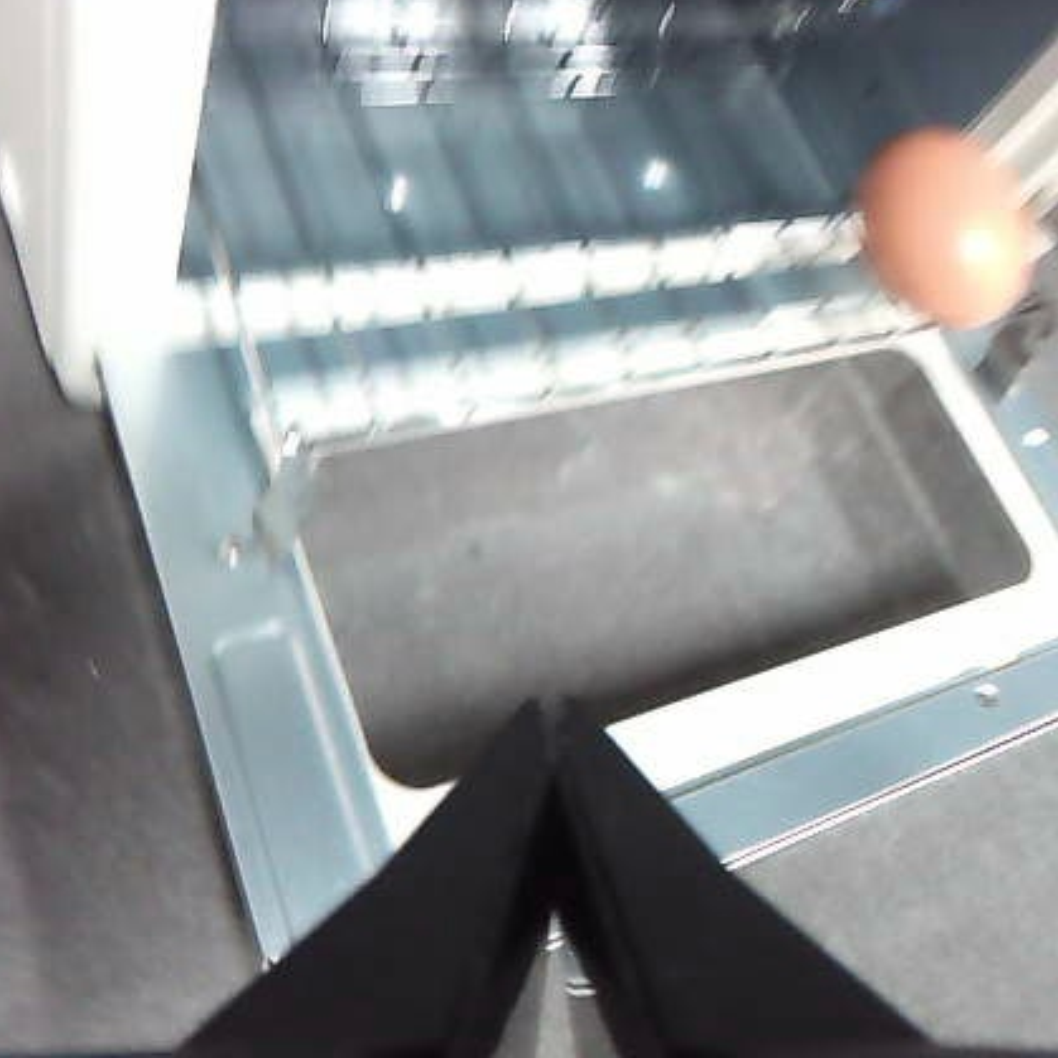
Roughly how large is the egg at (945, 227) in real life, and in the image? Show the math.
Real size ≈ 6.1 cm
Edge pixels: (945, 130), (945, 324)
Size in pixels = 324 - 130 = 194 px
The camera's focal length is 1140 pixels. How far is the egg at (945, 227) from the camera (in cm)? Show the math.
Depth = focal length · real size / size in pixels = 1140 · 6.1 / 194 = 35.8 cm
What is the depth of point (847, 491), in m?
0.404
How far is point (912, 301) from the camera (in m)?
0.372
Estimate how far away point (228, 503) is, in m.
0.294
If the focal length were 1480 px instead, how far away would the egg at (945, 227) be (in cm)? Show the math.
Depth = focal length · real size / size in pixels = 1480 · 6.1 / 194 = 46.5 cm
